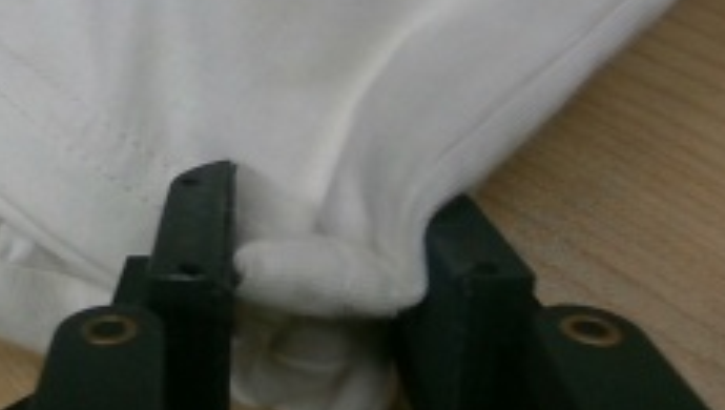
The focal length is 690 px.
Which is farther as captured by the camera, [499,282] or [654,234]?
[654,234]

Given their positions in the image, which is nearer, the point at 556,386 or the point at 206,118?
the point at 556,386

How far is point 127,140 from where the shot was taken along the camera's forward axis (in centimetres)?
9.5

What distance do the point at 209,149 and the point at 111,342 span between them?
4.0 cm

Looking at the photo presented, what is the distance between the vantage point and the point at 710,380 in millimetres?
109

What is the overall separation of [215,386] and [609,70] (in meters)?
0.088

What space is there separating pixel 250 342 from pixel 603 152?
0.071 metres

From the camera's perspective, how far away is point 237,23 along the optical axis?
0.104m

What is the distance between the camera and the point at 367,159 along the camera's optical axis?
9.2 cm

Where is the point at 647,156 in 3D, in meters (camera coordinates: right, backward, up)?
(0.047, -0.123, 0.008)

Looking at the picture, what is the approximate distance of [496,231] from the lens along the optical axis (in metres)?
0.080

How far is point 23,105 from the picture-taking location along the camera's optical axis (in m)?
0.097

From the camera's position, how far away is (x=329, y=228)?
0.288 feet

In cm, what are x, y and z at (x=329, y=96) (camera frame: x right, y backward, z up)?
(-0.5, -9.9, 1.6)

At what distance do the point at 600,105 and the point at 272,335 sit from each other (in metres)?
0.075

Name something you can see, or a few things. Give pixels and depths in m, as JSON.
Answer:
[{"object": "cloth", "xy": [313, 272], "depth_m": 0.079}, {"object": "hemmed layers", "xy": [58, 115], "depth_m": 0.097}]

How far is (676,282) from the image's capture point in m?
0.115

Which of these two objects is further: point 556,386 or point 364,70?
point 364,70
